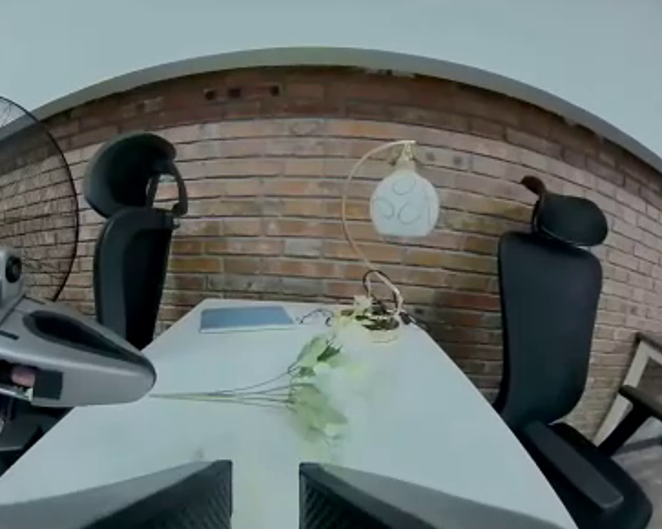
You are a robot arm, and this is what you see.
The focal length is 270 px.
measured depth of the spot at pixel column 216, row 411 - 29.5 cm.
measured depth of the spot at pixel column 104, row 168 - 37.6 cm.
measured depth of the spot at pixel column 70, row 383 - 9.7 cm.
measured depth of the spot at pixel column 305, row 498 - 8.3 cm.
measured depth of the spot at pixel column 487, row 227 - 85.4 cm.
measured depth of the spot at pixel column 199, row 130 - 77.5 cm.
